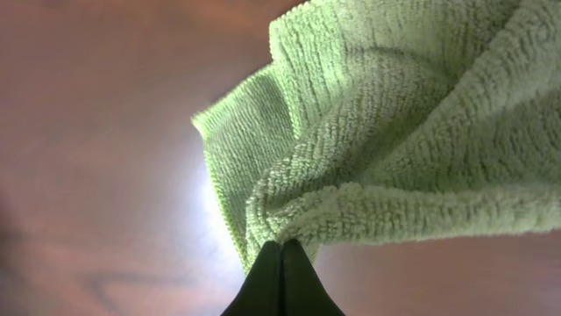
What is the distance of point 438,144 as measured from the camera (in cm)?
12.8

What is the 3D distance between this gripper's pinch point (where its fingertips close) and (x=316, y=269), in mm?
104

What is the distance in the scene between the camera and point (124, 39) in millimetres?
173

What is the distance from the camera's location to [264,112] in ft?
0.518

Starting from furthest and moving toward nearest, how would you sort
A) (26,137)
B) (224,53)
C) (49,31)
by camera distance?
(26,137)
(49,31)
(224,53)

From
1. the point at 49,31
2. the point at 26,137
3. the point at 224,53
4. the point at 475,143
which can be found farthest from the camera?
the point at 26,137

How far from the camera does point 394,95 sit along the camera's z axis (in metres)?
0.132

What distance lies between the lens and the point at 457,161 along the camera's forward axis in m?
0.128

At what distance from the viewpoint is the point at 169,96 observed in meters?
0.177

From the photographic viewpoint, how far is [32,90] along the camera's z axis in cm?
19.9

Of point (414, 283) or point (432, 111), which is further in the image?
point (414, 283)

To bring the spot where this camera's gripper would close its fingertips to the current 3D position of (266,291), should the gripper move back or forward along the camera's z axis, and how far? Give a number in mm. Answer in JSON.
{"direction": "back", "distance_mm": 33}

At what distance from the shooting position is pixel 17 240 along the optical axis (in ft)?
0.816

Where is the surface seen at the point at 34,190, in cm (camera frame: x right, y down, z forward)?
(-19.6, 2.7, 22.6)

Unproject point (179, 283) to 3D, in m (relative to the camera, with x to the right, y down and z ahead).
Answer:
(-0.077, 0.098, 0.219)

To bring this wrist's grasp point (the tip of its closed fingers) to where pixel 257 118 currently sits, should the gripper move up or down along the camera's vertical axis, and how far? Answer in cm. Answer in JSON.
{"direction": "up", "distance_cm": 5.6}

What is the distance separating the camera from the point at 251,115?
160mm

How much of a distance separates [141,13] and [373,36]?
0.435 ft

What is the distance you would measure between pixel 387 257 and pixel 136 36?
20.4 centimetres

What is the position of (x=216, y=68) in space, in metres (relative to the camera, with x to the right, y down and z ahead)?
(-0.036, -0.051, 0.165)

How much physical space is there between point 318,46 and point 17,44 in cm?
20.3

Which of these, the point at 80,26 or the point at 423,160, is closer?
the point at 423,160

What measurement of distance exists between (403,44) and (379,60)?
0.042 ft

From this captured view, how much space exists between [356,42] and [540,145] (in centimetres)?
9.4

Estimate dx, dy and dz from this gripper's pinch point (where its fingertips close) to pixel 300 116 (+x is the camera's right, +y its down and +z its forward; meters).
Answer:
(0.012, -0.056, 0.056)

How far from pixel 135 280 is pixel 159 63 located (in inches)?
6.80

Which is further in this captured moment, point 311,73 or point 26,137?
point 26,137
